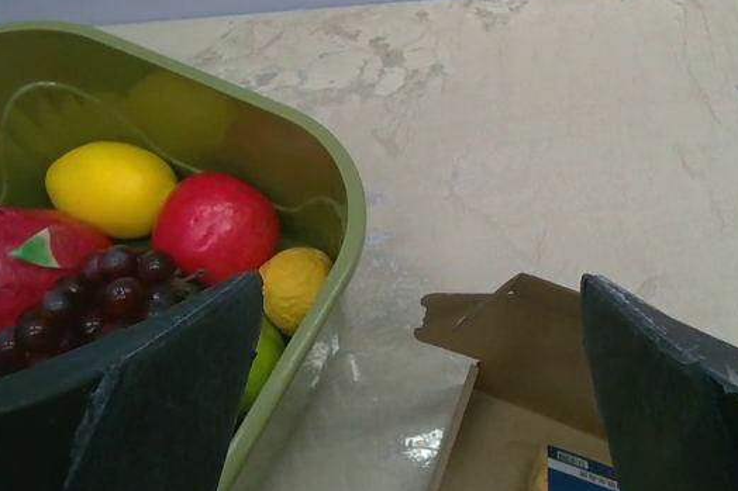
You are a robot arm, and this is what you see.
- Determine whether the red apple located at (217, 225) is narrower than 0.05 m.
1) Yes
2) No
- 2) No
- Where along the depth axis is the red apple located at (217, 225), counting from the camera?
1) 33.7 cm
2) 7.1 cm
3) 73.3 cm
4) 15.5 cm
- 1) 33.7 cm
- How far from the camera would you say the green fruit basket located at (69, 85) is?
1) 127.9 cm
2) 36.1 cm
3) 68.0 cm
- 2) 36.1 cm
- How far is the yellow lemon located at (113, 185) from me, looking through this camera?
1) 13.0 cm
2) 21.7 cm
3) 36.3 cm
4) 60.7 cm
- 3) 36.3 cm
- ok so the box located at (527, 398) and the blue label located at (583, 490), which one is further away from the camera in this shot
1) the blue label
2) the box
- 2) the box
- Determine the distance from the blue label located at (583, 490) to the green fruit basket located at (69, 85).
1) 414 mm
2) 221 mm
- 1) 414 mm
